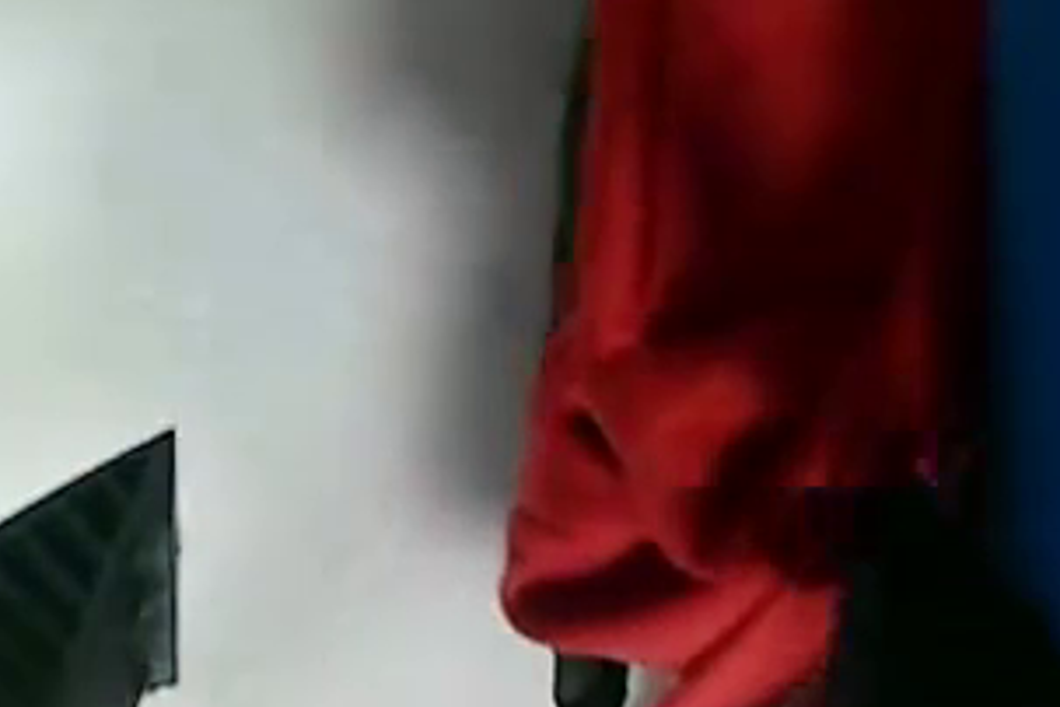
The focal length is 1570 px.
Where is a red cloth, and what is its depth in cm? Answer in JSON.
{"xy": [767, 341], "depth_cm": 11.3}
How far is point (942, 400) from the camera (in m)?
0.11
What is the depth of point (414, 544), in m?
0.18
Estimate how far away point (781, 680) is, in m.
0.12
